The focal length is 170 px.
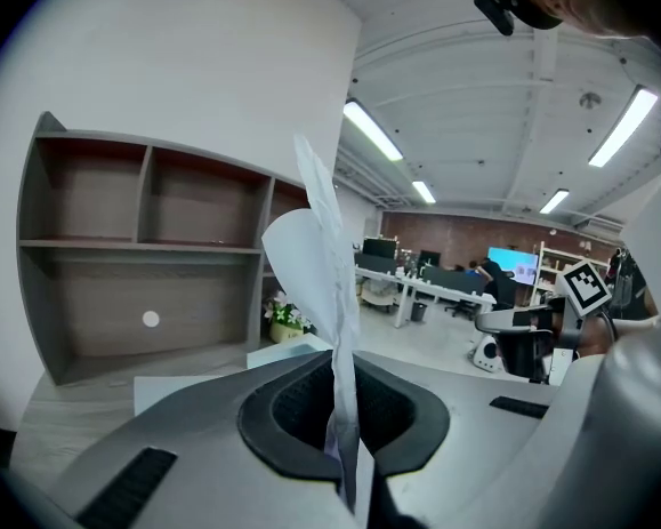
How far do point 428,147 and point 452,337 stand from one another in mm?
3019

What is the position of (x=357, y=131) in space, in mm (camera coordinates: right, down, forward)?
(411, -2026, 2246)

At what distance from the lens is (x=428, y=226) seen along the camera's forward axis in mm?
4404

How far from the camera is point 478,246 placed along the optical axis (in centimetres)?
358.1

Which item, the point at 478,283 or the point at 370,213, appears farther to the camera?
the point at 370,213

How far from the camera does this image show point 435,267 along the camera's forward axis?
210.1 cm

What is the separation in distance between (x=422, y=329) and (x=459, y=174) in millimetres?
2994

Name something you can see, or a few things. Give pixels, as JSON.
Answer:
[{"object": "crumpled sheet", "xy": [323, 250]}]

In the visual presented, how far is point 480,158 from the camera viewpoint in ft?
6.497

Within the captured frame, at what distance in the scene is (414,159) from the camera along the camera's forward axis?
270.0 centimetres

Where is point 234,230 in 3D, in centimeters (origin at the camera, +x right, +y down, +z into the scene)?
(-30.2, -10.8, 50.0)

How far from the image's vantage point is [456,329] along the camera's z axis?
2519 millimetres

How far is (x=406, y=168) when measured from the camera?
3071mm

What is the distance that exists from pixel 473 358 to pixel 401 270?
5.195ft

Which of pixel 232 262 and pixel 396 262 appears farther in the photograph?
pixel 396 262

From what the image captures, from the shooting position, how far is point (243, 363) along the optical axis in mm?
446

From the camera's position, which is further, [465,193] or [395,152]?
[465,193]

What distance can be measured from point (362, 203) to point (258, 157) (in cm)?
476.4
